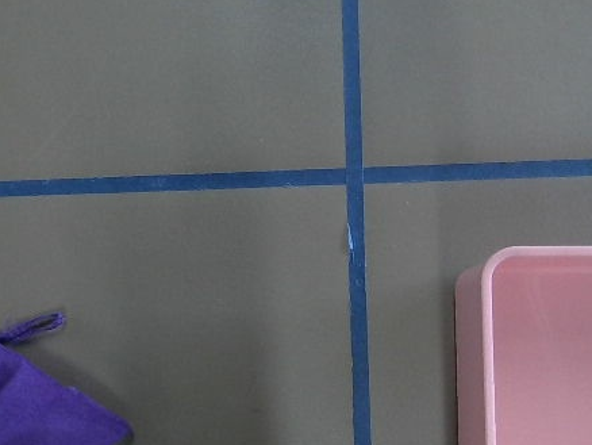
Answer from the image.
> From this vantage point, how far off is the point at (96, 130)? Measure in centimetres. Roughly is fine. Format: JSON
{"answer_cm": 39}
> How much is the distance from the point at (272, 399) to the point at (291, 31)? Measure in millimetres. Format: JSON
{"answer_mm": 225}
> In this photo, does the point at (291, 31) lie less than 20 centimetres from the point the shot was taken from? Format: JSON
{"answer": false}
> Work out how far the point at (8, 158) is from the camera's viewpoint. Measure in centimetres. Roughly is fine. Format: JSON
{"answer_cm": 39}
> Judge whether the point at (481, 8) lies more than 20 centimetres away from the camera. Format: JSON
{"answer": true}
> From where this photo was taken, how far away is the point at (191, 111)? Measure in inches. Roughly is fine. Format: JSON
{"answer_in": 15}
